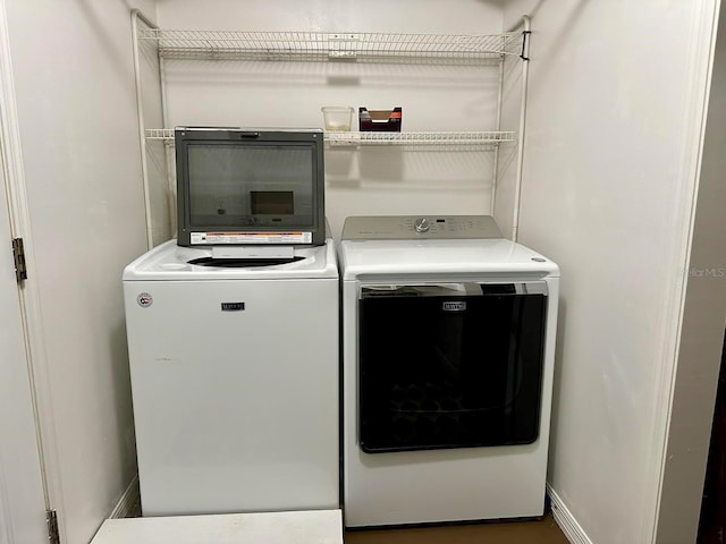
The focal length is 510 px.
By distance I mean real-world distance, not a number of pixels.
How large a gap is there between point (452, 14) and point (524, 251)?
1.29 metres

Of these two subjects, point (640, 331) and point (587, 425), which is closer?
point (640, 331)

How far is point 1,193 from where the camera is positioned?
1.26 metres

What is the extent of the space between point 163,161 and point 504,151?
5.51ft

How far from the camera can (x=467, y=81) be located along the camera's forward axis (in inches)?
100

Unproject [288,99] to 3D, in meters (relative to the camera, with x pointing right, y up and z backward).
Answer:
(-0.37, 0.85, -2.50)

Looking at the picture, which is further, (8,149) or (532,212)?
(532,212)

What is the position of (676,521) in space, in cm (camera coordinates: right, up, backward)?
(87, -70, -141)

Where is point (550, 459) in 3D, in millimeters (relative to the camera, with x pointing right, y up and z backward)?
(764, -764, -2062)

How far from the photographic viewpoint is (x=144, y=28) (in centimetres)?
220

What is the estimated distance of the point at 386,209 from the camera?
265cm

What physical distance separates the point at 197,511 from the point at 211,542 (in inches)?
7.2

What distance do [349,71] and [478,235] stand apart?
102 cm

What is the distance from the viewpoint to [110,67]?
1.89 metres

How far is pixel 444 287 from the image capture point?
1762mm

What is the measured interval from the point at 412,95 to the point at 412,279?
1.21 metres

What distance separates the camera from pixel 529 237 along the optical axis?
7.43ft

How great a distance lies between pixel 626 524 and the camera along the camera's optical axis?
1521 mm

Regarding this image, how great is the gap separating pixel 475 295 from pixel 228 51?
1.68 m

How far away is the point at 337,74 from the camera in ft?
8.21

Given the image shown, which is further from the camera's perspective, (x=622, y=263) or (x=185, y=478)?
(x=185, y=478)

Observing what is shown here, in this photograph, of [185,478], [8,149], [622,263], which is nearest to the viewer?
[8,149]

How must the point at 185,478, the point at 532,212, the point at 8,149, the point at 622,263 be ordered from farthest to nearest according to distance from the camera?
the point at 532,212
the point at 185,478
the point at 622,263
the point at 8,149
